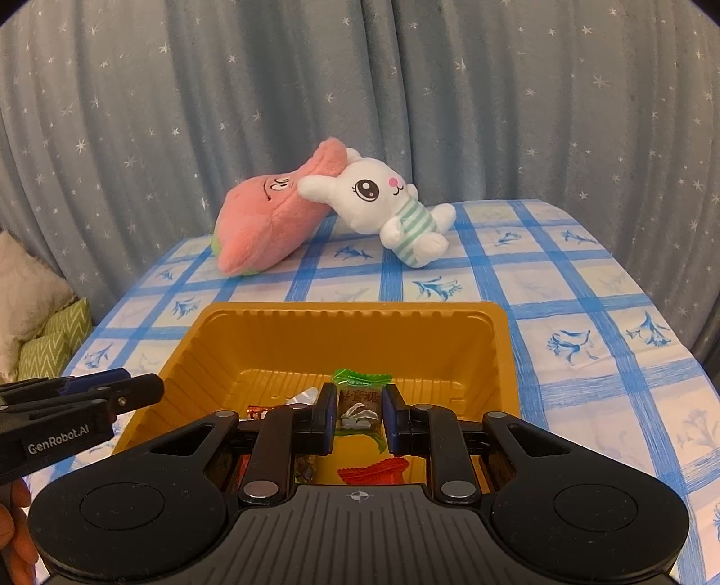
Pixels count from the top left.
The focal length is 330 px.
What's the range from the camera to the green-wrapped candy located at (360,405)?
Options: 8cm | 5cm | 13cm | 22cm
13cm
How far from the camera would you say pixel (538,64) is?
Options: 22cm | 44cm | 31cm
44cm
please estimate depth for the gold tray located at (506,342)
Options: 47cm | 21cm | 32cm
21cm
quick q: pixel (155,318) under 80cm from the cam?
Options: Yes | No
Yes
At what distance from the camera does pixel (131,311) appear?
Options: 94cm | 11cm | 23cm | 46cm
46cm
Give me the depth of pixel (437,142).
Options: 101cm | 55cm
55cm
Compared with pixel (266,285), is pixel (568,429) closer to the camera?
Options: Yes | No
Yes
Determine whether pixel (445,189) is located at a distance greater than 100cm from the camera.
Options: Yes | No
No
